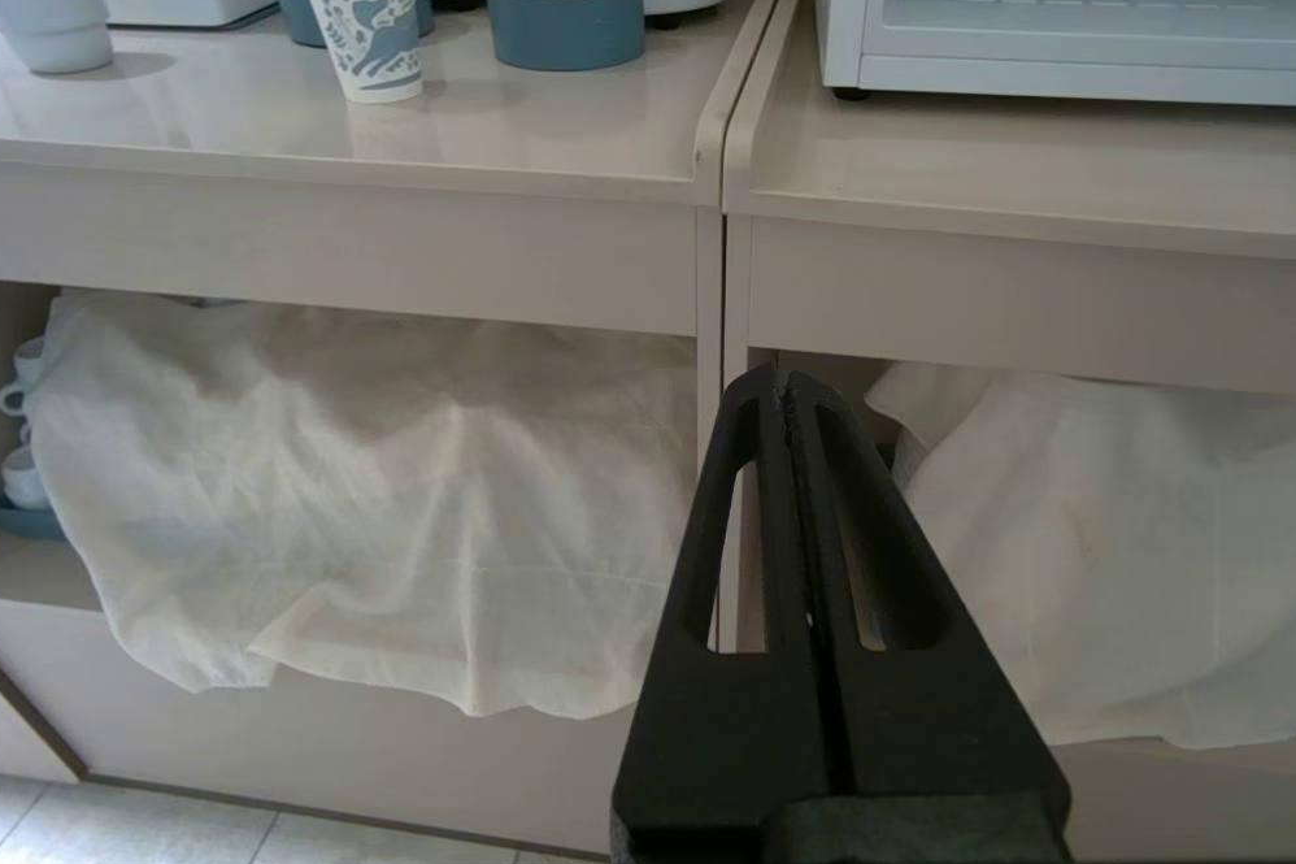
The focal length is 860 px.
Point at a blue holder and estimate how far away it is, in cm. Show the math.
Location: (566, 11)
Opposite edges: (491, 18), (643, 18)
Apparent size = 643 - 491 = 152 px
Real size ~ 11.2 cm
Depth = focal length * real size / apparent size = 860 * 11.2 / 152 = 63.4 cm
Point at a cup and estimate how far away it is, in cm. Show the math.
Location: (387, 73)
Opposite edges: (322, 31), (416, 19)
Apparent size = sqrt((416 - 322)**2 + (31 - 19)**2) = 95 px
Real size ~ 5.8 cm
Depth = focal length * real size / apparent size = 860 * 5.8 / 95 = 52.5 cm
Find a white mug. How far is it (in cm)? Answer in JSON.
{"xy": [29, 355], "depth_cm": 90.5}
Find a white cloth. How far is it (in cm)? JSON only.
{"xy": [370, 495], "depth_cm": 79.6}
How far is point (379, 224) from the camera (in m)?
0.52
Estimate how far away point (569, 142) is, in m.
0.52
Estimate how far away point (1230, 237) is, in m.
0.44
